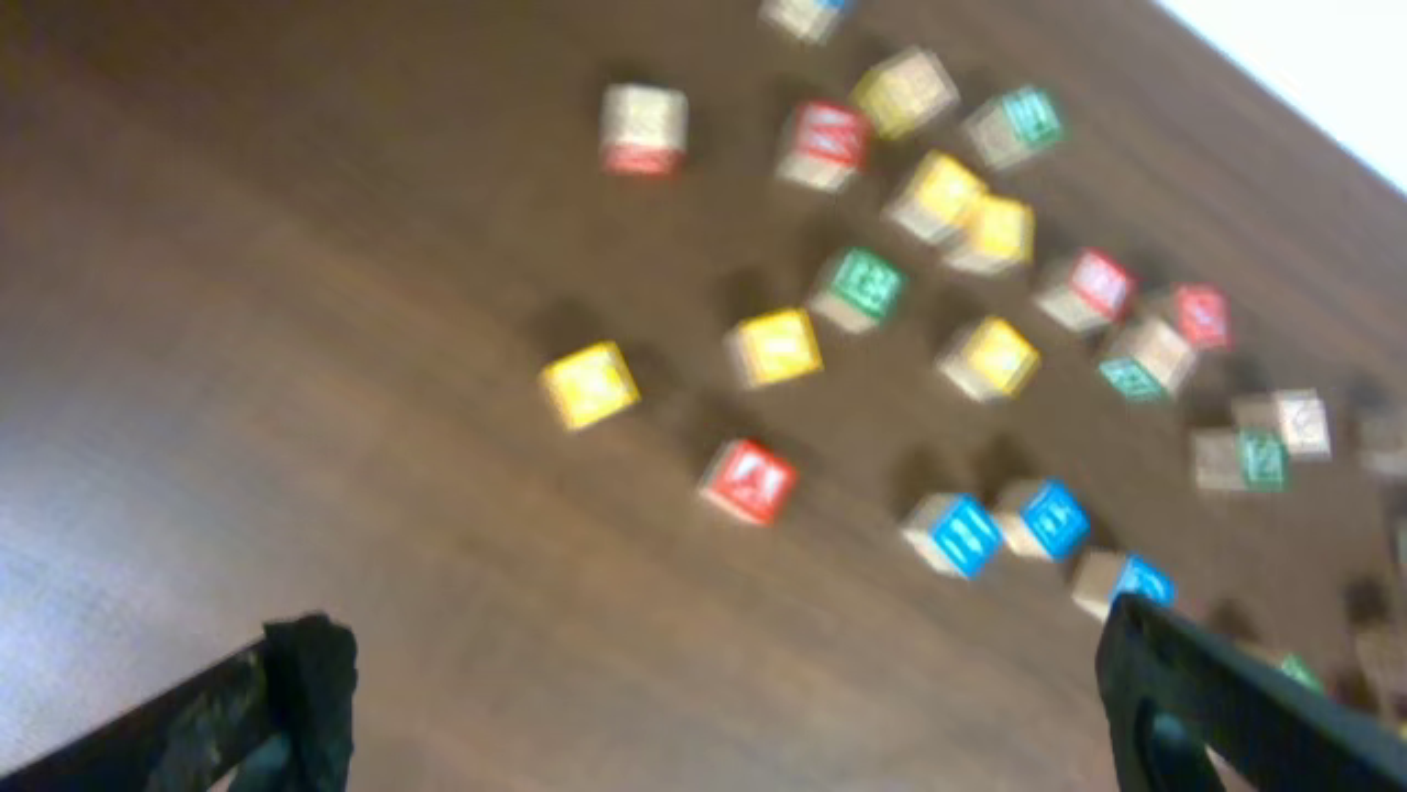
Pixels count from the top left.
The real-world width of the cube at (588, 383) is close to 3.6 centimetres.
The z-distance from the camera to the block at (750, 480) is 33.8 centimetres.
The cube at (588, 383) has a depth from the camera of 32.9 centimetres.
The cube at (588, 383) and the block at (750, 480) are 8.8 centimetres apart.
